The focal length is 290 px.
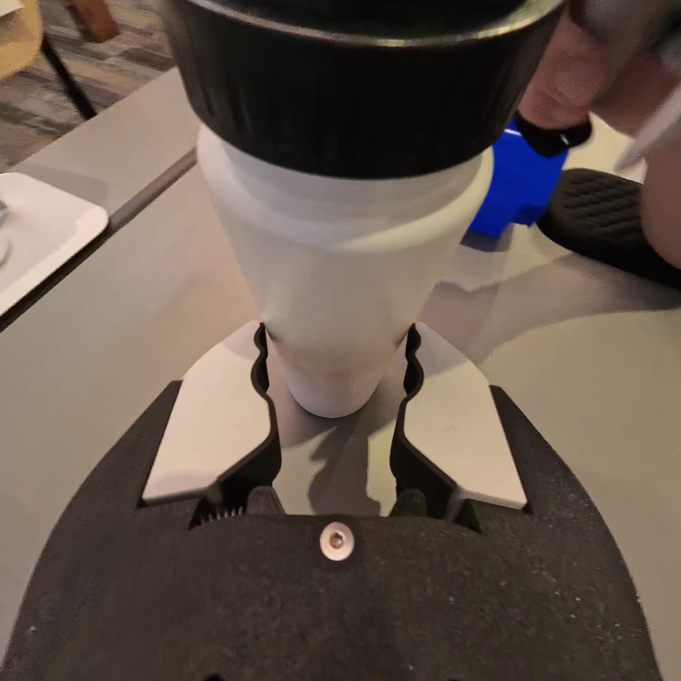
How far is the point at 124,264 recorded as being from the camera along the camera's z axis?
277mm

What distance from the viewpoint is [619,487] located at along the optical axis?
8.07 inches

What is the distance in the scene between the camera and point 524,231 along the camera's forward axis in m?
0.315

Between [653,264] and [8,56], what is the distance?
550mm

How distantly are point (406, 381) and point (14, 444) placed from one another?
28.0 cm

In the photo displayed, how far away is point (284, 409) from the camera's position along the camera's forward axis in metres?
0.221

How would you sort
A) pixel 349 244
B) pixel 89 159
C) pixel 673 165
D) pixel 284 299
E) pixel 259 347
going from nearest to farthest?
1. pixel 349 244
2. pixel 284 299
3. pixel 259 347
4. pixel 673 165
5. pixel 89 159

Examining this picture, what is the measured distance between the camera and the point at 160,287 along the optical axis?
266 mm

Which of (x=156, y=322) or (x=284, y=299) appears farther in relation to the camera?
(x=156, y=322)

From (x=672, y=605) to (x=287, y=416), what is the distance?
271 mm

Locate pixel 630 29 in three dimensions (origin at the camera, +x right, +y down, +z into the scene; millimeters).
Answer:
(96, -103, 95)

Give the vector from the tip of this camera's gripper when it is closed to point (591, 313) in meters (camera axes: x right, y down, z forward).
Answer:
(0.239, -0.018, 0.127)

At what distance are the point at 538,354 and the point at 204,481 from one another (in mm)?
277

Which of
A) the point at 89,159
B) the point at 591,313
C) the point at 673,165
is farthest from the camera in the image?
the point at 89,159

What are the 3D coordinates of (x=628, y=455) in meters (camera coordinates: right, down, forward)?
(0.217, 0.087, 0.215)

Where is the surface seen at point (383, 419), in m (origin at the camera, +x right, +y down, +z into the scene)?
(0.033, 0.061, 0.220)

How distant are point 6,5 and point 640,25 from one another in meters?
0.345

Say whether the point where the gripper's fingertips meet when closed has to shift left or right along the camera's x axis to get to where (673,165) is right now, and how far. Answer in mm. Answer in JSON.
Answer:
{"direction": "right", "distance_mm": 223}

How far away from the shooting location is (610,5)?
3.64 inches

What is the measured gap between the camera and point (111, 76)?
5.909ft

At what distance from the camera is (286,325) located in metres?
0.094

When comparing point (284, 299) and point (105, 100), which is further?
point (105, 100)

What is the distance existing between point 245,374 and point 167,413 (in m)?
0.024

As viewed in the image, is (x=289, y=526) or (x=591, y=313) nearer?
(x=289, y=526)

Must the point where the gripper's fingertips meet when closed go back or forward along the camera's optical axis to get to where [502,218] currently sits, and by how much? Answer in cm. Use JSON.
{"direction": "forward", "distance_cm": 12.7}

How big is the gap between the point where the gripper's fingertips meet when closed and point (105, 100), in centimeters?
249.5

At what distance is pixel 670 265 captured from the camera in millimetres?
261
